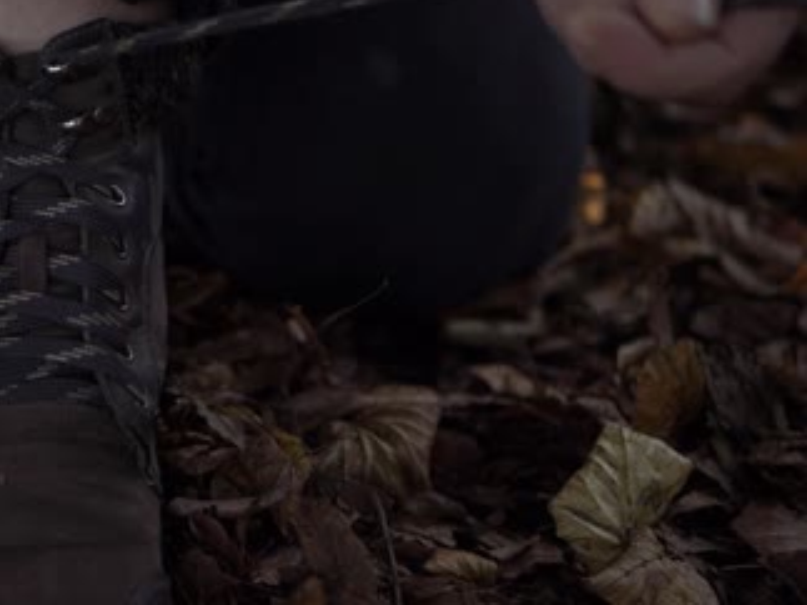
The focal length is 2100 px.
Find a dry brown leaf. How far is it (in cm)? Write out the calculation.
Pixel: (618, 493)
Opposite edges: (573, 548), (663, 443)
Span in the image = sqrt((663 - 573)^2 + (548 - 443)^2) = 138 px
True span: about 5.5 cm
Distance = focal length * true span / span in the image = 2100 * 5.5 / 138 = 83.7 cm
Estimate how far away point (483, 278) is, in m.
1.087
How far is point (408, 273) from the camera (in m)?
1.067
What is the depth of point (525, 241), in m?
1.091
